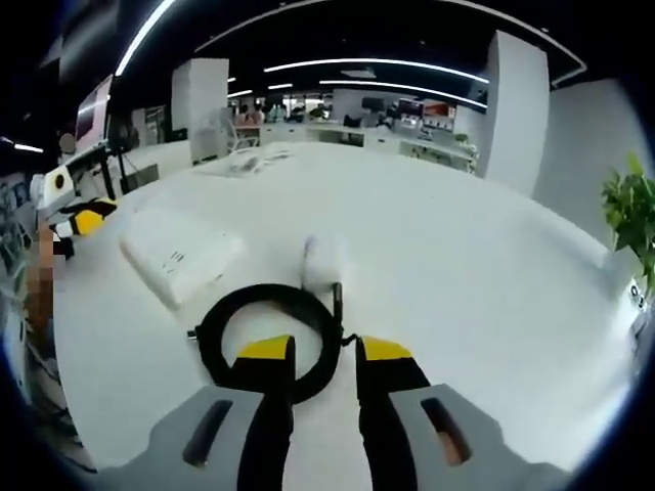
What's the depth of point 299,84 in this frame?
3.882m
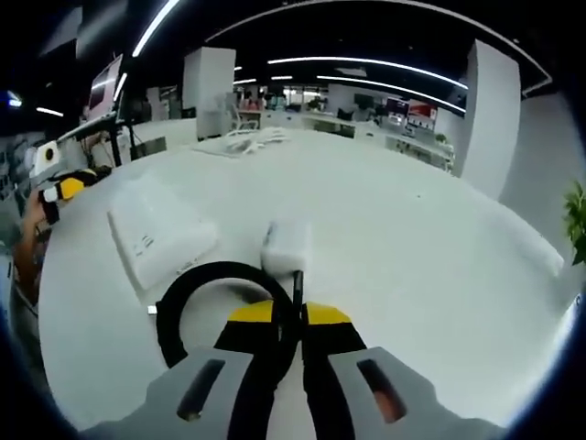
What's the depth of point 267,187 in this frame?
0.302m
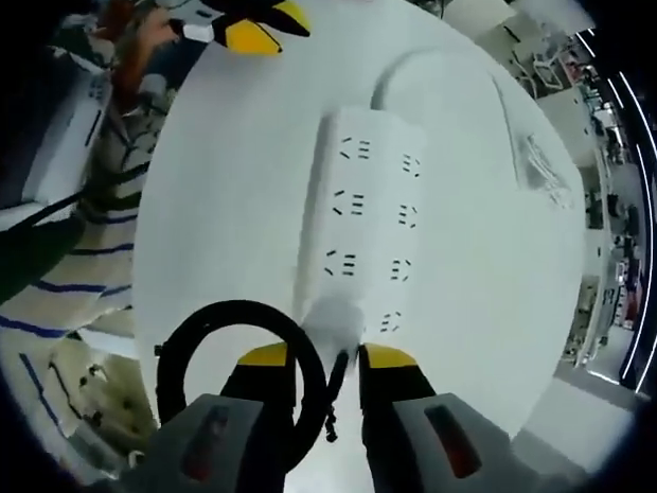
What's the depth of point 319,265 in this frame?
0.166m
